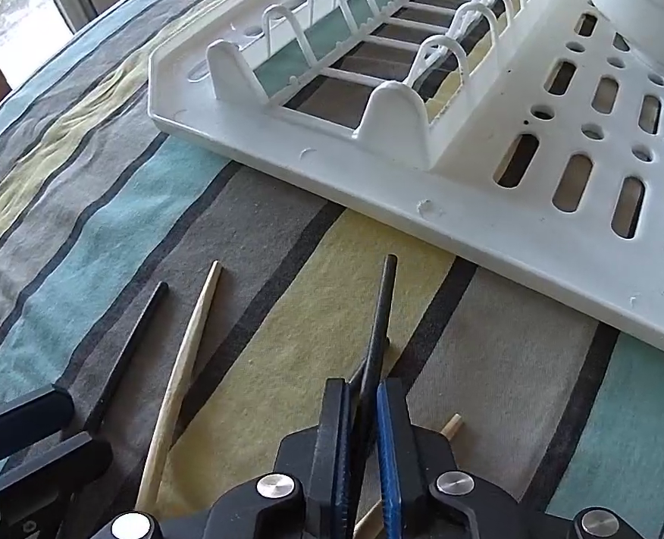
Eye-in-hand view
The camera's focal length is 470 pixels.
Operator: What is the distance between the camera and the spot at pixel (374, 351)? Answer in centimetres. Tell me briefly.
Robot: Looks like 13.4 centimetres.
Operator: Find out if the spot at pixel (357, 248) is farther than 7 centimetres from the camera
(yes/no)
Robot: Yes.
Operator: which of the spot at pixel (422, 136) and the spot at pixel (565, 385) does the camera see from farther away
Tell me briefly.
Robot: The spot at pixel (422, 136) is the more distant one.
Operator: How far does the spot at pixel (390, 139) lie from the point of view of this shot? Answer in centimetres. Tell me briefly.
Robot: Estimated at 15.7 centimetres.
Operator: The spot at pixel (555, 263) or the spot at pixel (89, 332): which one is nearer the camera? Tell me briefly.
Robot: the spot at pixel (555, 263)
